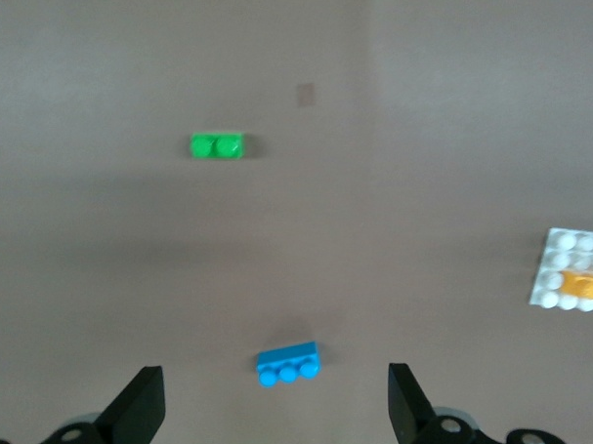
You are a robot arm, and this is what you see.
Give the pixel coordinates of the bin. no bin in view
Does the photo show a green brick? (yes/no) yes
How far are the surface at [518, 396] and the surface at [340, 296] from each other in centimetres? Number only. 37.0
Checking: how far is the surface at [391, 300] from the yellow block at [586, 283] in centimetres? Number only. 27.9
